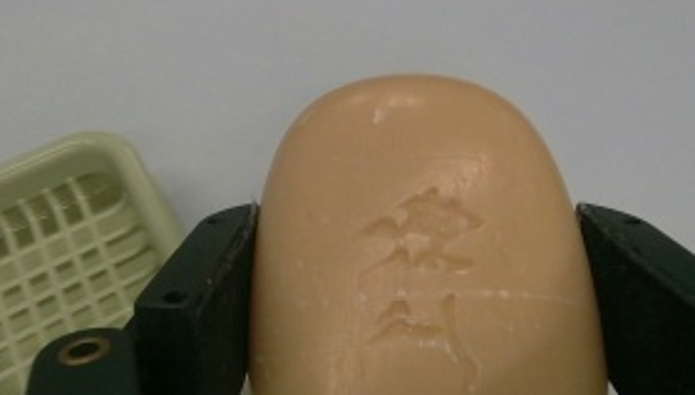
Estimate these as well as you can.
### How far is the spot at pixel (1, 122) away from the spot at pixel (433, 180), in cm? Just the number.
23.1

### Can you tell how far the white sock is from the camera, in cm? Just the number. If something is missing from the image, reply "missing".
missing

### Give a pixel on a pale green soap dish, and its distance along the optical axis in cm. If something is missing from the image, reply "missing".
(21, 274), 18.5 cm

